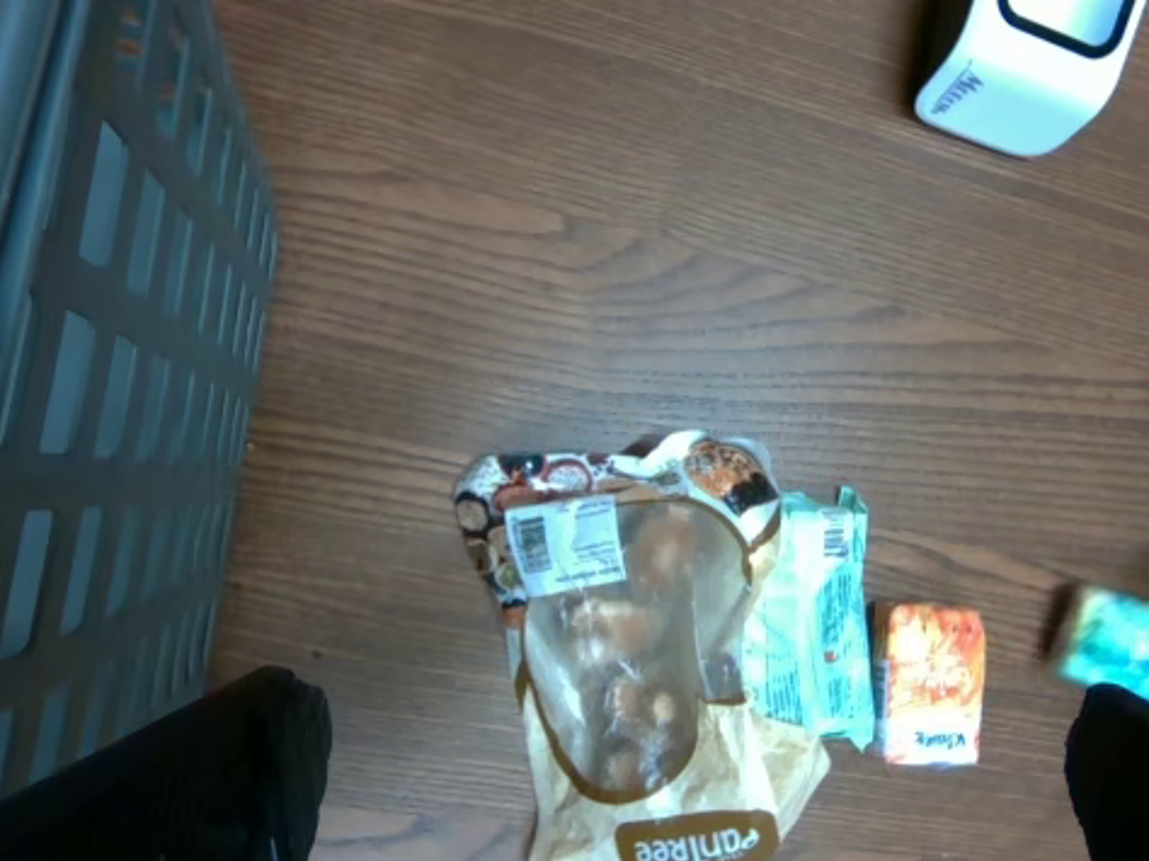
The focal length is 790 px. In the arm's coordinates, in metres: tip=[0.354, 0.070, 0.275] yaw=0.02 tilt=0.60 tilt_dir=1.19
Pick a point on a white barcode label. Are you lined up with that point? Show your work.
White barcode label: at (561, 534)
Spot straight below the gripper: (534, 568)
Gap right in the image ~ 0.010 m
Gap up in the image ~ 0.015 m
Image right, in the arm's axes = (cos(yaw), sin(yaw)) = (cos(0.02), sin(0.02)) = (1.000, 0.020)
Image up, in the arm's axes = (-sin(yaw), cos(yaw)) = (-0.020, 1.000)
Move = gap right * image right + gap up * image up = 0.010 * (1.000, 0.020) + 0.015 * (-0.020, 1.000) = (0.010, 0.015) m
Goal = tip + move = (0.354, 0.070) + (0.010, 0.015) = (0.364, 0.085) m
Length of the move = sqrt(0.010**2 + 0.015**2) = 0.018 m
Lined up (within 0.02 m)? 0.018 < 0.02, so yes
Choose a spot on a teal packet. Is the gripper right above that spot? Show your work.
Teal packet: at (803, 634)
Spot straight below the gripper: (534, 568)
Gap right in the image ~ 0.126 m
Gap up in the image ~ -0.032 m
Image right, in the arm's axes = (cos(yaw), sin(yaw)) = (cos(0.02), sin(0.02)) = (1.000, 0.020)
Image up, in the arm's axes = (-sin(yaw), cos(yaw)) = (-0.020, 1.000)
Move = gap right * image right + gap up * image up = 0.126 * (1.000, 0.020) + (-0.032) * (-0.020, 1.000) = (0.127, -0.029) m
Goal = tip + move = (0.354, 0.070) + (0.127, -0.029) = (0.481, 0.041) m
Length of the move = sqrt(0.127**2 + (-0.029)**2) = 0.130 m
Lined up (within 0.02 m)? 0.130 >= 0.02, so no
